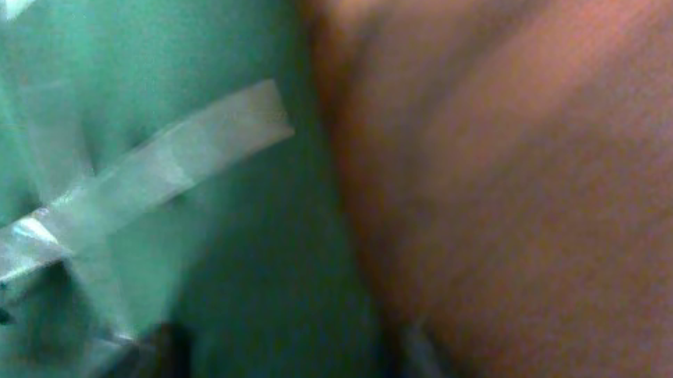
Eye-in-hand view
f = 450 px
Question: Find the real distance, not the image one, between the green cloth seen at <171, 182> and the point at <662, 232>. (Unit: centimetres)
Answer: around 9.0 cm

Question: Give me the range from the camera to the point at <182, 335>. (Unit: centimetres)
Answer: around 9.0 cm

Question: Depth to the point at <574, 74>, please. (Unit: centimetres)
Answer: around 8.5 cm

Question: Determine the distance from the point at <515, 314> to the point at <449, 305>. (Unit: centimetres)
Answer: around 1.2 cm

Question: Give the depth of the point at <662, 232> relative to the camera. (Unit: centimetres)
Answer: around 7.8 cm

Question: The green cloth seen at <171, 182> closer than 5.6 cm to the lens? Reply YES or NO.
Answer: NO

